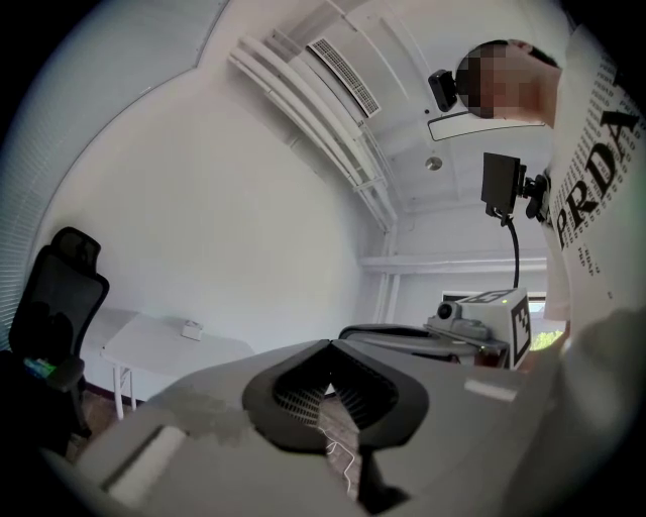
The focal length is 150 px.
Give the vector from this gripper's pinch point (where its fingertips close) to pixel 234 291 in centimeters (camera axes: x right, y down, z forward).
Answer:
(-78.5, 21.4, 106.8)

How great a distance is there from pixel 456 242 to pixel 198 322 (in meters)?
3.221

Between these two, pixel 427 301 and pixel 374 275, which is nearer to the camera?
pixel 427 301

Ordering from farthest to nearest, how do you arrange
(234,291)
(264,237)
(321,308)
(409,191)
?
(409,191) → (321,308) → (264,237) → (234,291)

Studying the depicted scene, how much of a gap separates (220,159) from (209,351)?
166.4cm

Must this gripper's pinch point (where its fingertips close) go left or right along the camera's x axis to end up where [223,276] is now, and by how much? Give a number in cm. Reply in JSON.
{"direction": "left", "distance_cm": 85.0}

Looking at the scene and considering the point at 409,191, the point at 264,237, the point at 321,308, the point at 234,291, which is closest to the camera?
the point at 234,291

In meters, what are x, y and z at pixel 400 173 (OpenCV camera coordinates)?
(1.215, -1.420, 2.141)

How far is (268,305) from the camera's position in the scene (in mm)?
1391

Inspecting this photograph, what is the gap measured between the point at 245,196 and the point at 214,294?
89.9cm

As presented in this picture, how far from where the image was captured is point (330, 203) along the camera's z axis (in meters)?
2.029

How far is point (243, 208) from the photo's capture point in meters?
1.238

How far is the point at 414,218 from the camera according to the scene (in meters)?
2.401

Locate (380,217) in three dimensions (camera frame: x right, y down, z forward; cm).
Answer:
(88.6, -69.4, 235.2)

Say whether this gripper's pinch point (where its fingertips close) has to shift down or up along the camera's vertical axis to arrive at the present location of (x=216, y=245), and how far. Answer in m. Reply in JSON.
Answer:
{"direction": "up", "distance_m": 0.170}

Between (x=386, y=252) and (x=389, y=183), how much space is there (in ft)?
3.721

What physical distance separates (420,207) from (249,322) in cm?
304.9

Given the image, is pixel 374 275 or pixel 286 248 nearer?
pixel 286 248

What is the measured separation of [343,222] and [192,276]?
193.0 cm

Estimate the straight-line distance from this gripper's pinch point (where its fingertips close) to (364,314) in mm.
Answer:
2425

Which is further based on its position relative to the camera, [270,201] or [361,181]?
[361,181]

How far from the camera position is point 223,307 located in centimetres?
110.0

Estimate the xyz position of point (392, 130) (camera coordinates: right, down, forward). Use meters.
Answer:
(0.913, -1.780, 1.619)

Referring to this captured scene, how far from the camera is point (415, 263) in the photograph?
71.72 inches

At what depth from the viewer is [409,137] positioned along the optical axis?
1616mm

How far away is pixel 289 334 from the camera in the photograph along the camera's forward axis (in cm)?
152.8

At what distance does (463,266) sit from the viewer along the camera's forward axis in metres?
1.530
